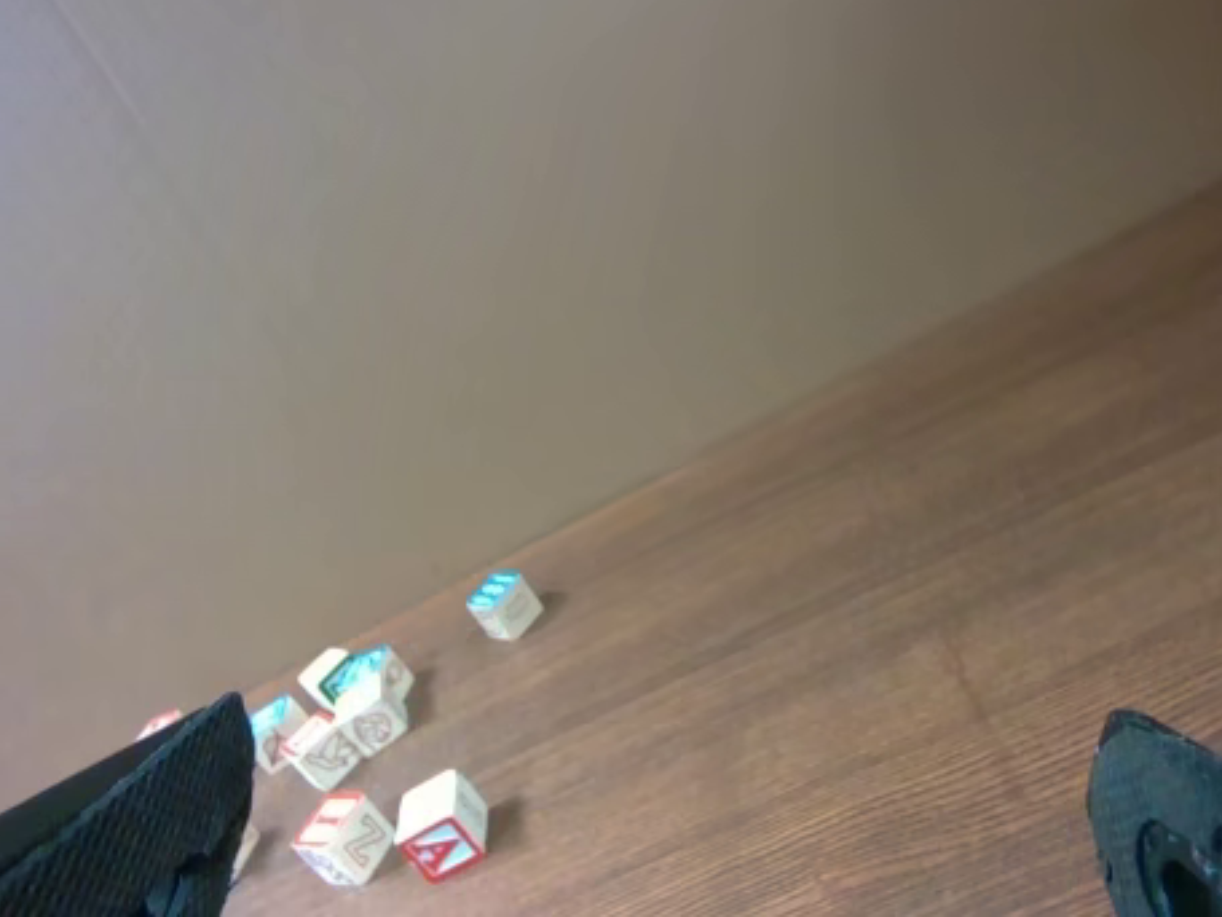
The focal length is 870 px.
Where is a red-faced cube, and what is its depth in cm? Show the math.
Pixel: (446, 813)
Edge pixels: (403, 847), (486, 805)
Apparent size = √((486 - 403)² + (847 - 805)²) = 93 px
Real size ≈ 4.0 cm
Distance from the camera = focal length × real size / apparent size = 870 × 4.0 / 93 = 37.4 cm
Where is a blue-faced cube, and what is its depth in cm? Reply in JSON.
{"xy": [505, 607], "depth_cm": 54.0}
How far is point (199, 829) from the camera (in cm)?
8.4
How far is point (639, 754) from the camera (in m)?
0.395
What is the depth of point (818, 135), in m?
0.567
